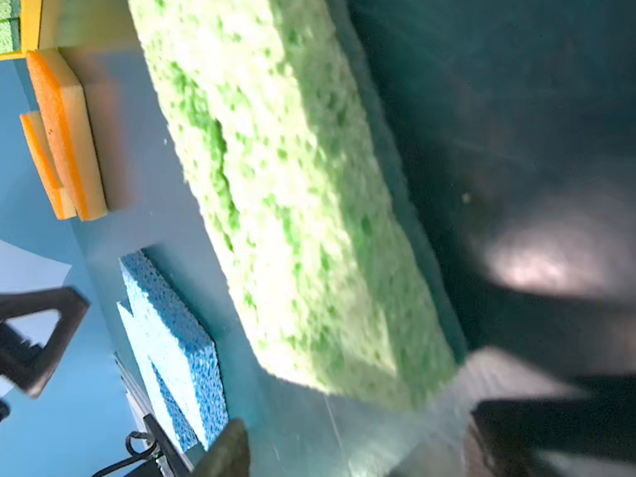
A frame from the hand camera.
Operator: If you traced a finger across the picture starting from its left side, would it hit the green sponge located at <252, 74> after the orange sponge located at <56, 84>?
Robot: yes
Operator: If the aim is to nudge the light blue sponge located at <181, 351> so it ends up nearer the orange sponge located at <56, 84>, should the gripper contact the light blue sponge located at <181, 351> on its left or right side from the camera's perspective?
Robot: right
Operator: In top-left-origin pixel coordinates, would checking whether the y of the orange sponge located at <56, 84> is below the y of the light blue sponge located at <181, 351> numerically return true?
Robot: yes
Operator: To measure how far the light blue sponge located at <181, 351> is from the gripper, holding the tape's zero end at the gripper, which way would the tape run as seen from the camera, left or right?
Robot: left
Operator: If paint floods the photo upward from the bottom, does the orange sponge located at <56, 84> stay clear of it longer than the light blue sponge located at <181, 351>?
Robot: yes
